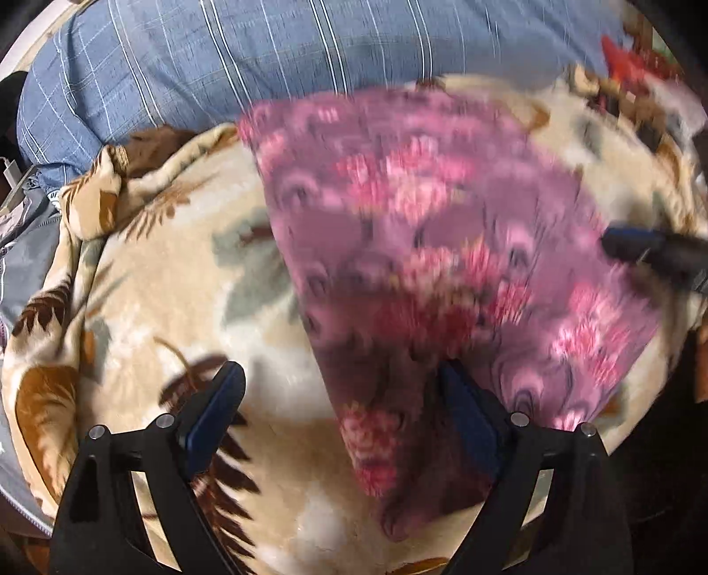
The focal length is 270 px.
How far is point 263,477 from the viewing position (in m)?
0.10

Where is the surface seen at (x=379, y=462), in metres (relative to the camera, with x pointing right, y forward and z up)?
(0.013, 0.083, -0.063)

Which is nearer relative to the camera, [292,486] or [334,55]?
[292,486]

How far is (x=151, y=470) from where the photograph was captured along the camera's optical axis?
44mm

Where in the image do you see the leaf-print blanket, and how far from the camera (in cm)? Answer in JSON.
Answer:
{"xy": [146, 274], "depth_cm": 17.2}

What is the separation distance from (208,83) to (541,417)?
49.2cm

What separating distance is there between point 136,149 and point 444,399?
458 millimetres

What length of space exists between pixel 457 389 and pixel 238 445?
103 mm

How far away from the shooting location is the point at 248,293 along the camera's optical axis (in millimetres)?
149

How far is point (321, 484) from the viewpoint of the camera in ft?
0.32

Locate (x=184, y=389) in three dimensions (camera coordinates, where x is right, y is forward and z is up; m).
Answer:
(-0.088, 0.124, -0.055)

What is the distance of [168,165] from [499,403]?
389mm

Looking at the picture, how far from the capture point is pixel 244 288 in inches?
5.93

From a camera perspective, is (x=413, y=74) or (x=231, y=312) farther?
(x=413, y=74)

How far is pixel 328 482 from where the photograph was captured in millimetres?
98

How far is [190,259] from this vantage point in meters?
0.17

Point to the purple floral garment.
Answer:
(443, 247)

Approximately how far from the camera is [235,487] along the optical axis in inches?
3.91

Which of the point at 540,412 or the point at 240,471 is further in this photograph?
the point at 240,471
